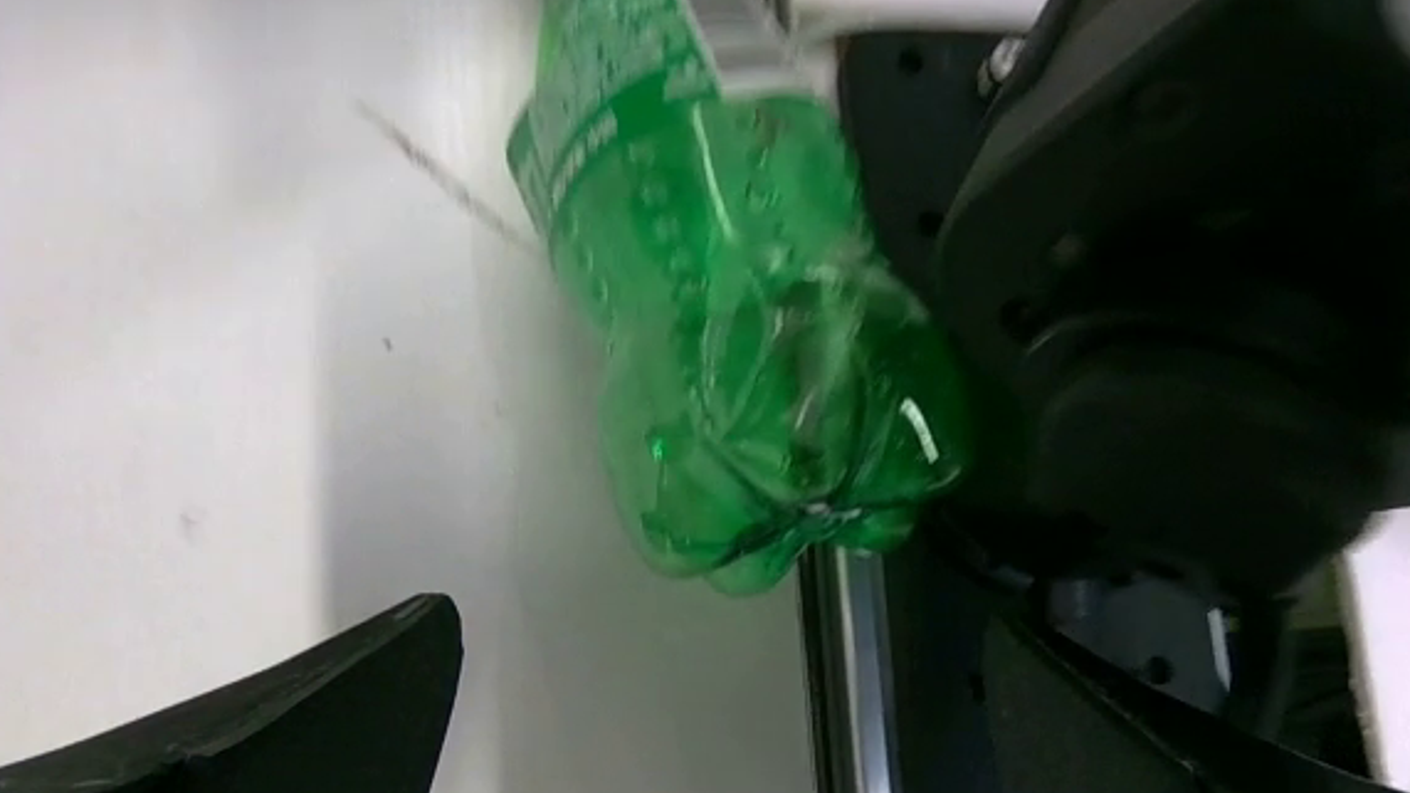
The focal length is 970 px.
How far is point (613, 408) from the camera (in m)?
0.167
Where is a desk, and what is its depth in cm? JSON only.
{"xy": [188, 292], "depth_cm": 19.4}
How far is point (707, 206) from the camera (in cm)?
15.2
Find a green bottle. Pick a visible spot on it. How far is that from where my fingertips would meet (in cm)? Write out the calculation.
Where the fingertips would meet: pixel (716, 631), depth ≈ 14.9 cm
Green bottle: pixel (732, 342), depth ≈ 14.8 cm
Forward = object depth − fingertip depth = 14.8 − 14.9 = -0.1 cm
Right of the fingertips ≈ 0.2 cm
Down from the fingertips ≈ -4.4 cm
Total distance = √(forward² + right² + down²) = √((-0.1)² + 0.2² + (-4.4)²) = 4.4 cm
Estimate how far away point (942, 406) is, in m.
0.154
